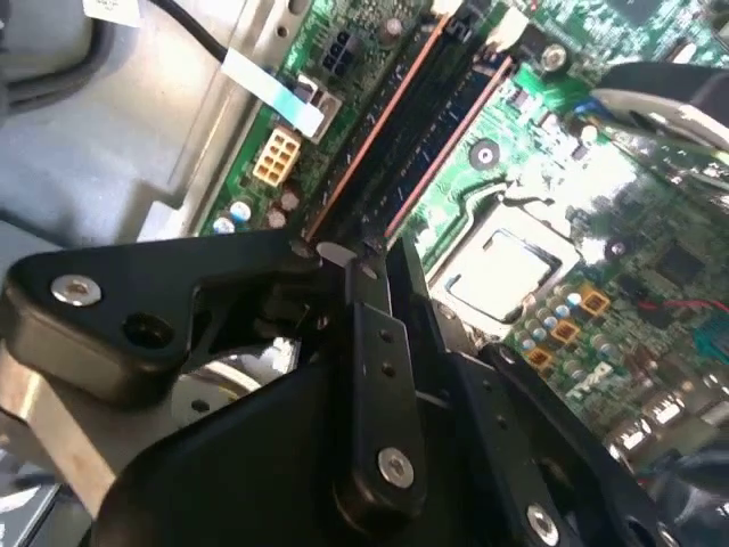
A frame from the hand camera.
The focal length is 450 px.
Estimate depth: the surface at <322, 192>. about 16.2 centimeters
How far does the camera sit from the surface at <440, 344>? about 10.8 centimeters
Please give distance of the surface at <706, 517> from the surface at <322, 192>. about 18.9 centimeters
farther from camera: the surface at <706, 517> than the surface at <25, 423>? Answer yes or no. yes
Find which of the surface at <357, 241> and the surface at <139, 365> lies farther from the camera. the surface at <357, 241>
If you measured straight from the surface at <357, 241> to the surface at <603, 429> with a ruler, what would you get? about 20.0 centimeters
Quick one: depth of the surface at <603, 429>? about 24.7 centimeters
